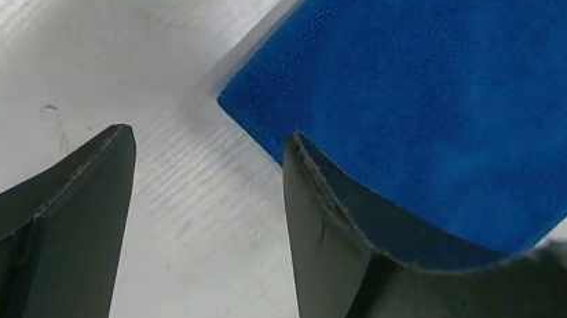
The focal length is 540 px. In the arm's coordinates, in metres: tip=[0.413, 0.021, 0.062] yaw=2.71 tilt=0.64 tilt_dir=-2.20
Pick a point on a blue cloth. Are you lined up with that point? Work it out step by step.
Blue cloth: at (472, 64)
Spot straight below the gripper: (193, 93)
Error right in the image ≈ 0.105 m
Error up in the image ≈ 0.010 m
Image right, in the arm's axes = (cos(yaw), sin(yaw)) = (cos(2.71), sin(2.71)) = (-0.908, 0.418)
Image up, in the arm's axes = (-sin(yaw), cos(yaw)) = (-0.418, -0.908)
Move = error right × image right + error up × image up = 0.105 × (-0.908, 0.418) + 0.010 × (-0.418, -0.908) = (-0.100, 0.035) m
New position = tip + move = (0.413, 0.021) + (-0.100, 0.035) = (0.313, 0.056) m
Distance to move = √((-0.100)² + 0.035²) = 0.106 m
Lined up (within 0.02 m)? 0.106 ≥ 0.02, so no
